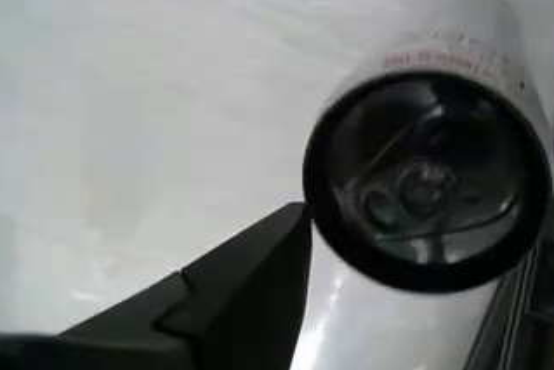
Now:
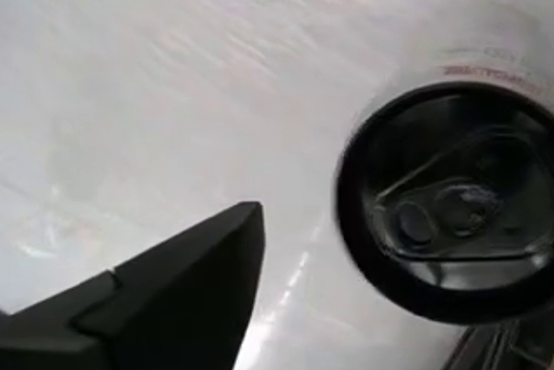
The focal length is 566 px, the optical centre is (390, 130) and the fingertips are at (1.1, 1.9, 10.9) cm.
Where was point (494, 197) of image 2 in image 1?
[450, 171]
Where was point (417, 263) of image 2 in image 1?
[391, 243]
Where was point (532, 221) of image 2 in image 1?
[491, 188]
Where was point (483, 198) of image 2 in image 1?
[439, 175]
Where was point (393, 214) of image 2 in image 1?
[362, 201]
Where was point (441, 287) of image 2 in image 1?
[418, 262]
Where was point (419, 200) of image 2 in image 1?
[382, 185]
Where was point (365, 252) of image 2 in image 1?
[344, 239]
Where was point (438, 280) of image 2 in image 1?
[414, 256]
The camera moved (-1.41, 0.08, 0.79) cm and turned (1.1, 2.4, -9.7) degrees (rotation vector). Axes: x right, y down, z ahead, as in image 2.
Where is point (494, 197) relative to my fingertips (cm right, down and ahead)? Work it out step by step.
In image 1: (450, 171)
Lens distortion: small
Corrected for the turn = (450, 171) rotated by (-1.1, -2.4, 9.7) degrees = (418, 189)
Parallax in x = 418 - 494 = -76 px
Pixels from centre = 418 - 390 = 28 px
Depth = (focal length · move right - pixels from centre · move ahead) / parallax = (566 · (-1.41) - 28 · 0.79) / (-76) = (-798.06 - 22.12) / (-76) = -820.18 / (-76) = 10.8 cm
Right of the camera = (x - centre x) · depth / focal length = (494 - 390) · 10.8 / 566 = 2.0 cm
Down from the camera = (y - centre y) · depth / focal length = (197 - 130) · 10.8 / 566 = 1.3 cm
From the fingertips = (right, down, depth) - fingertips = (2.0, 1.3, 10.8) - (1.1, 1.9, 10.9) = (0.9, -0.6, -0.1) cm
Between the fingers? yes
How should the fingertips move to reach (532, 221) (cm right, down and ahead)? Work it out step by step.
In image 1: (491, 188)
Lens distortion: small
Corrected for the turn = (491, 188) rotated by (-1.1, -2.4, 9.7) degrees = (455, 213)
Parallax in x = 455 - 532 = -77 px
Pixels from centre = 455 - 390 = 65 px
Depth = (focal length · move right - pixels from centre · move ahead) / parallax = (566 · (-1.41) - 65 · 0.79) / (-77) = (-798.06 - 51.35) / (-77) = -849.41 / (-77) = 11.0 cm
Right of the camera = (x - centre x) · depth / focal length = (532 - 390) · 11.0 / 566 = 2.8 cm
Down from the camera = (y - centre y) · depth / focal length = (221 - 130) · 11.0 / 566 = 1.8 cm
From the fingertips = (right, down, depth) - fingertips = (2.8, 1.8, 11.0) - (1.1, 1.9, 10.9) = (1.7, -0.1, 0.1) cm
Between the fingers? yes
